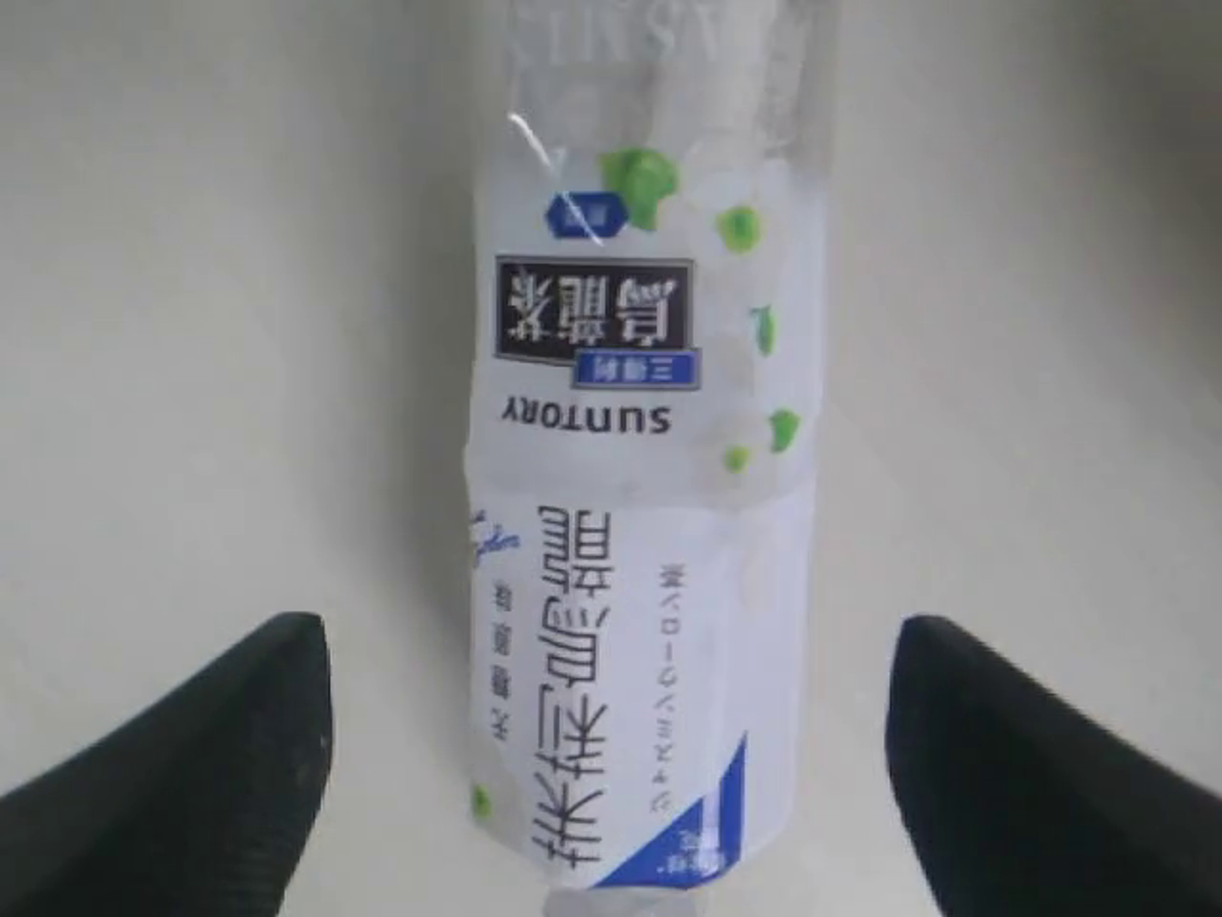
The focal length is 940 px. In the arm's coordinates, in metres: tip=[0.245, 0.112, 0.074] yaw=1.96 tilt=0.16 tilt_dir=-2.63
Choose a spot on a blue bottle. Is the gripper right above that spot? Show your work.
Blue bottle: pixel (640, 518)
Where the gripper would land: (605, 596)
Gap right in the picture ~ 0.005 m
Gap up in the picture ~ 0.013 m
Picture right, in the arm's axes = (cos(yaw), sin(yaw)) = (cos(1.96), sin(1.96)) = (-0.379, 0.925)
Picture up, in the arm's axes = (-sin(yaw), cos(yaw)) = (-0.925, -0.379)
Move = gap right * picture right + gap up * picture up = 0.005 * (-0.379, 0.925) + 0.013 * (-0.925, -0.379) = (-0.014, 0.000) m
New position = tip + move = (0.245, 0.112) + (-0.014, 0.000) = (0.231, 0.112) m
Distance to move = sqrt((-0.014)**2 + 0.000**2) = 0.014 m
Lined up (within 0.02 m)? 0.014 < 0.02, so yes
